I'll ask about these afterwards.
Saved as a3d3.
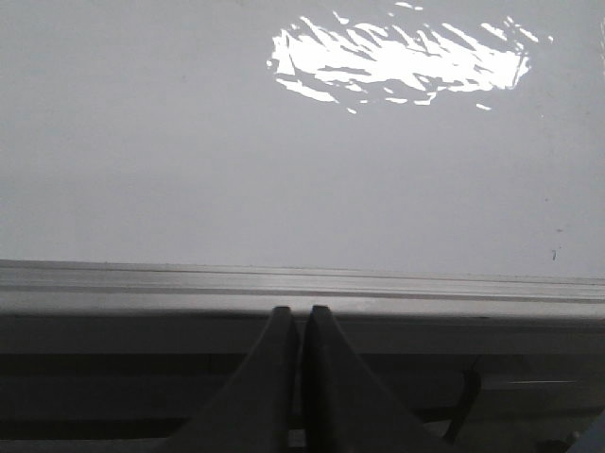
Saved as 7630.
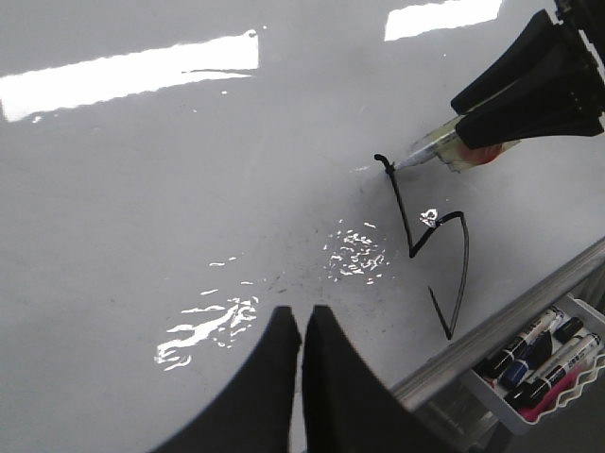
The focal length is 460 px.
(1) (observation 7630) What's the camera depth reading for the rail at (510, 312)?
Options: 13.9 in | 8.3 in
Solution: 13.9 in
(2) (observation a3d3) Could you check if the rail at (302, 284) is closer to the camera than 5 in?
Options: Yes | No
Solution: No
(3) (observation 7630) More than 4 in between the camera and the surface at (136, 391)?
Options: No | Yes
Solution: Yes
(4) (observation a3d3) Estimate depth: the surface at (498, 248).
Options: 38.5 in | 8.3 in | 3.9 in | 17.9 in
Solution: 8.3 in
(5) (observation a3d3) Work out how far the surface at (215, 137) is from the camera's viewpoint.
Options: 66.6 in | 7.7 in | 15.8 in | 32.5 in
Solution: 7.7 in
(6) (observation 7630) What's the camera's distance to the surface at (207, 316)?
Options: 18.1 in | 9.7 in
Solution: 9.7 in
